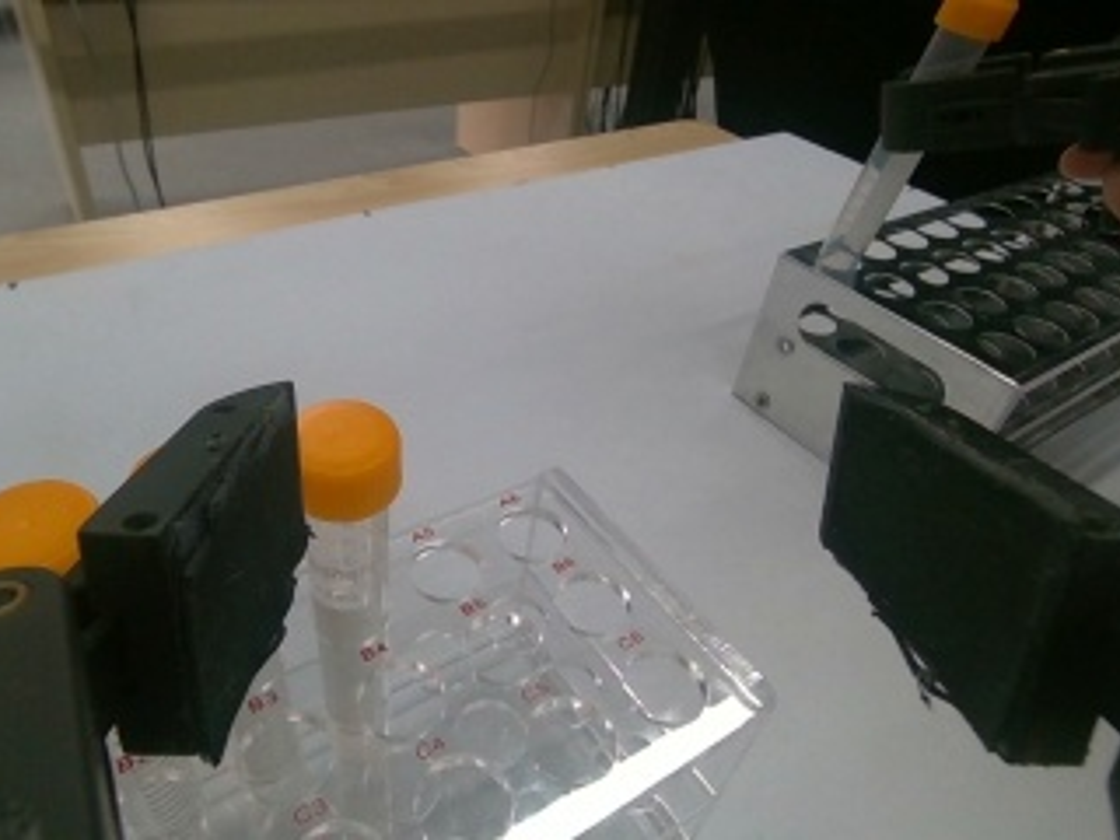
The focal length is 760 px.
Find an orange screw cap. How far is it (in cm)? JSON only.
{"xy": [348, 432], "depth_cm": 13.3}
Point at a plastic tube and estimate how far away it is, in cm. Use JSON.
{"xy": [964, 36], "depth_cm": 24.5}
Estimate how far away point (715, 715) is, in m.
0.152
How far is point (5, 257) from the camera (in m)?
0.441
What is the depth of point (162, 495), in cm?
6.9
